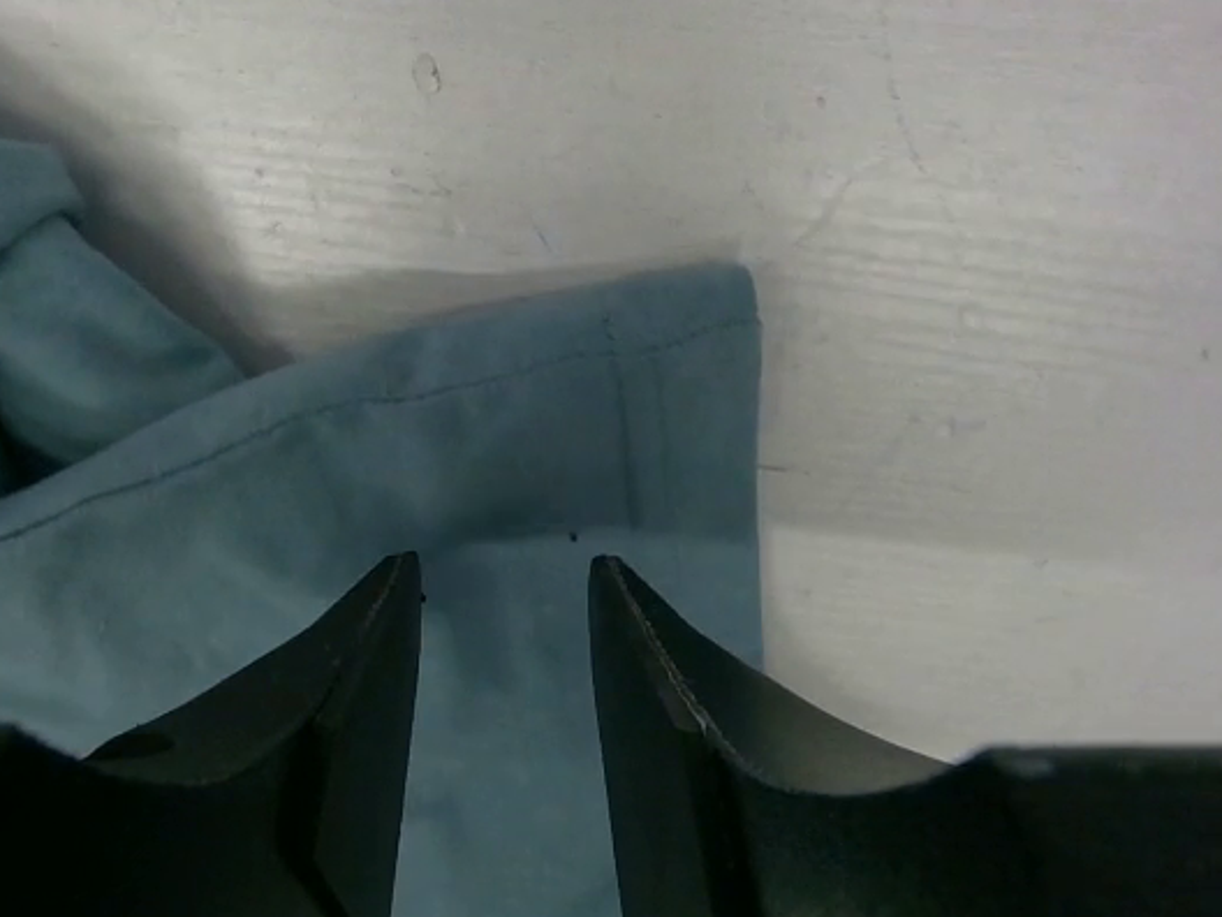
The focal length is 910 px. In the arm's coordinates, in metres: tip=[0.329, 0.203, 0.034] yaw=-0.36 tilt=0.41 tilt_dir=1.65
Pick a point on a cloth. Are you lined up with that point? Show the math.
Cloth: at (38, 515)
Going straight down, the gripper lands at: (512, 545)
Error right in the picture ≈ -0.067 m
Error up in the picture ≈ 0.016 m
Picture right, in the arm's axes = (cos(yaw), sin(yaw)) = (cos(-0.36), sin(-0.36)) = (0.936, -0.352)
Picture up, in the arm's axes = (-sin(yaw), cos(yaw)) = (0.352, 0.936)
Move = error right × picture right + error up × picture up = -0.067 × (0.936, -0.352) + 0.016 × (0.352, 0.936) = (-0.057, 0.039) m
New position = tip + move = (0.329, 0.203) + (-0.057, 0.039) = (0.272, 0.242) m
Length of the move = √((-0.057)² + 0.039²) = 0.069 m
Lined up (within 0.02 m)? 0.069 ≥ 0.02, so no
